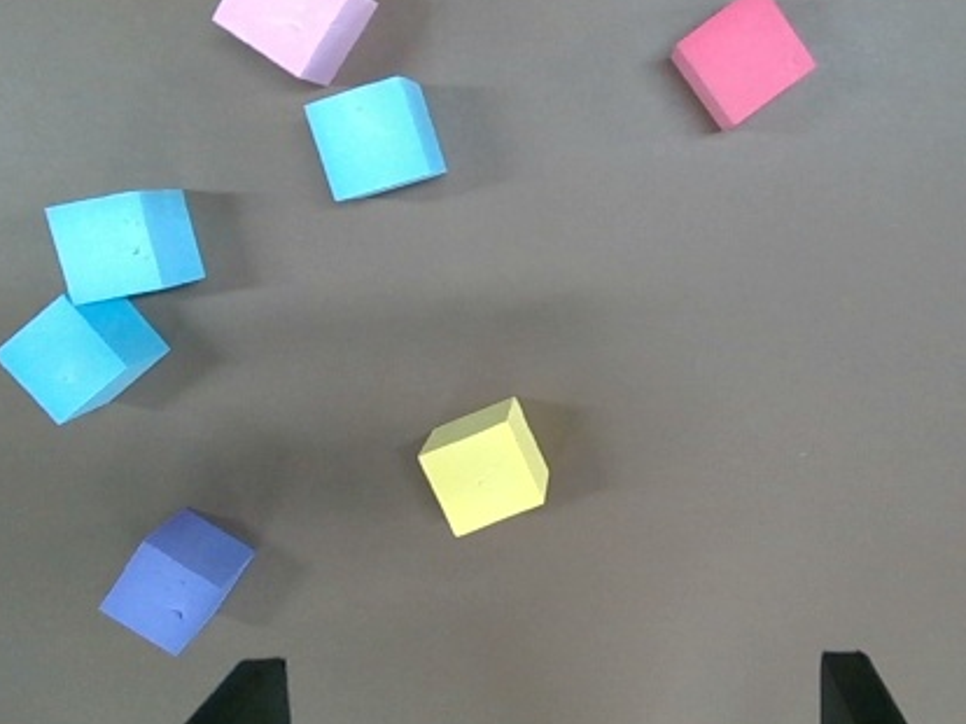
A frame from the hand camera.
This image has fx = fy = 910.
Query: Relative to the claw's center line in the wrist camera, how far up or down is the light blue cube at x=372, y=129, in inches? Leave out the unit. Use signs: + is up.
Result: 5.6
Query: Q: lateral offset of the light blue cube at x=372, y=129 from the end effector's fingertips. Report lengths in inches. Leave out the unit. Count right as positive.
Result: -5.1
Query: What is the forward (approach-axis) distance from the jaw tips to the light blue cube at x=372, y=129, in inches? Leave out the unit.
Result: 15.4
